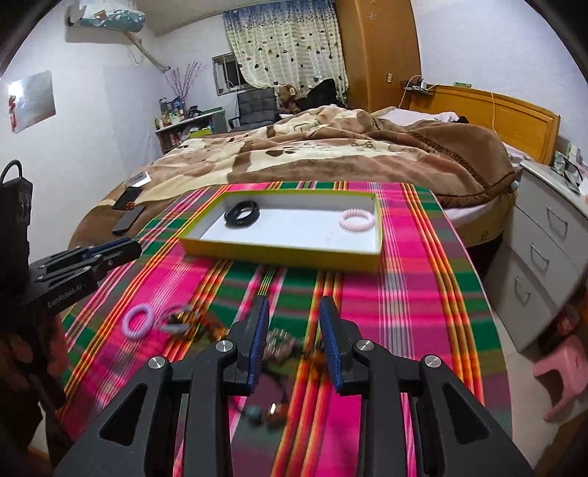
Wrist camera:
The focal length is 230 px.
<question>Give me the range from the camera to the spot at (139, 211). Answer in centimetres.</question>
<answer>64.8cm.</answer>
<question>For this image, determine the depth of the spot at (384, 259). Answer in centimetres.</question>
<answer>27.0cm.</answer>
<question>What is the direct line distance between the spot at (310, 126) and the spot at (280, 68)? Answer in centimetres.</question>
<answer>155.0cm.</answer>
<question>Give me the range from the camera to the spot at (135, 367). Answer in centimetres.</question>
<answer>17.6cm.</answer>
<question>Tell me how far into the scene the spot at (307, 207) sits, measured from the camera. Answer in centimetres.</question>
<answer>38.8cm.</answer>
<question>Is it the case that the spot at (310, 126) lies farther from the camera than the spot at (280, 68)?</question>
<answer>No.</answer>
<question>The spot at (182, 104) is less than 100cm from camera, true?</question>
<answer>No.</answer>
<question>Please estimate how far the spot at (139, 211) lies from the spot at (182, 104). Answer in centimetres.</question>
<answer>235.7cm.</answer>
